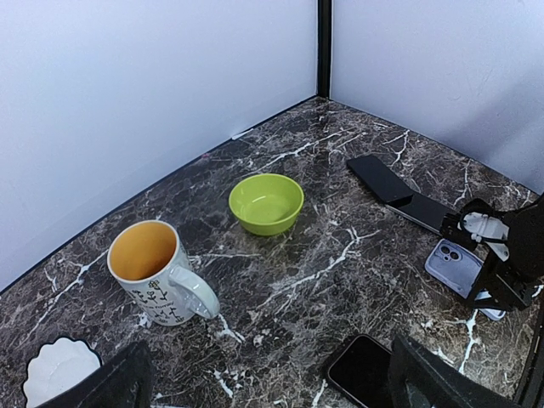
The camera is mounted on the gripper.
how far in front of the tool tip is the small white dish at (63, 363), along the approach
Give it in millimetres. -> 115 mm along the approach axis.
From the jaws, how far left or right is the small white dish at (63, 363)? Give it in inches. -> From here, 11.0 in left.
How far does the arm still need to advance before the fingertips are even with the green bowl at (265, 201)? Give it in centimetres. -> I'd say 38.7 cm.
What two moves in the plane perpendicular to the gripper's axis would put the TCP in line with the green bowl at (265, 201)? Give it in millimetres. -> Shift 4 mm left and 105 mm down.
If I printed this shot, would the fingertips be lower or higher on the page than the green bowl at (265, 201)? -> The fingertips are lower in the shot.
